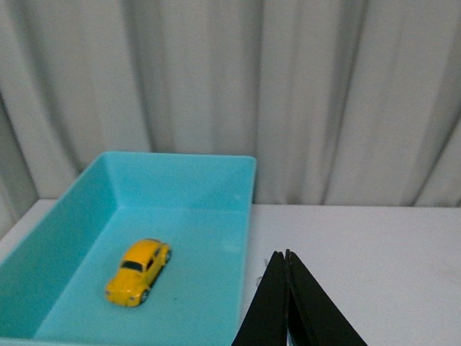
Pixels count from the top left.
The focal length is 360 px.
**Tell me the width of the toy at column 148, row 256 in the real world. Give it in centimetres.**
4.7 cm.

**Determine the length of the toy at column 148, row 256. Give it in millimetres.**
90 mm.

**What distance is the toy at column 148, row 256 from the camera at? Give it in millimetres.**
444 mm.

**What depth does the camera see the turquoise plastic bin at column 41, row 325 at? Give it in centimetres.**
40.3 cm.

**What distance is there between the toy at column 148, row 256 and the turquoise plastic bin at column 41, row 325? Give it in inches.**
5.5 in.

